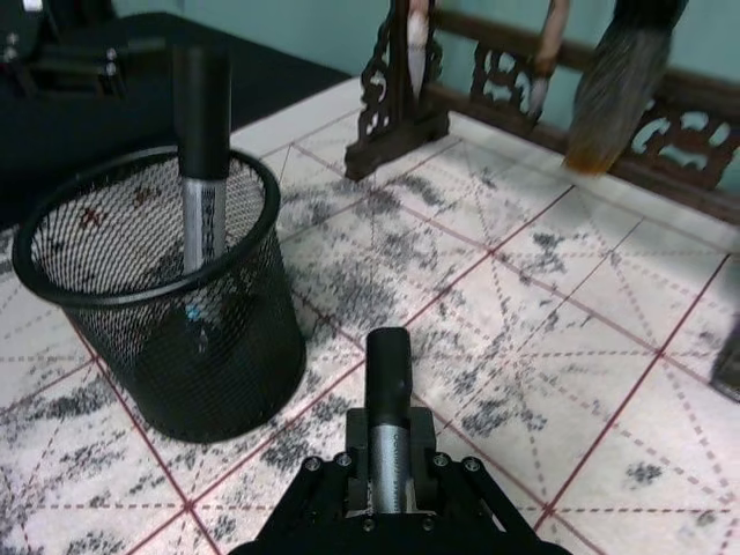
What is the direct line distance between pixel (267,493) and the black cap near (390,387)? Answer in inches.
Somewhere around 2.7 inches.

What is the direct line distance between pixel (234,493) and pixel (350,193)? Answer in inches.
Somewhere around 8.2 inches.

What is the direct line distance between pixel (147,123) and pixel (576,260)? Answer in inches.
Somewhere around 14.5 inches.

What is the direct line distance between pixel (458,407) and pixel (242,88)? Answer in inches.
Somewhere around 15.3 inches.

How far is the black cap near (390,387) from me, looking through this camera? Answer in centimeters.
Depth: 16.5 centimeters.

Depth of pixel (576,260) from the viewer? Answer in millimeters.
267 millimeters, roughly.

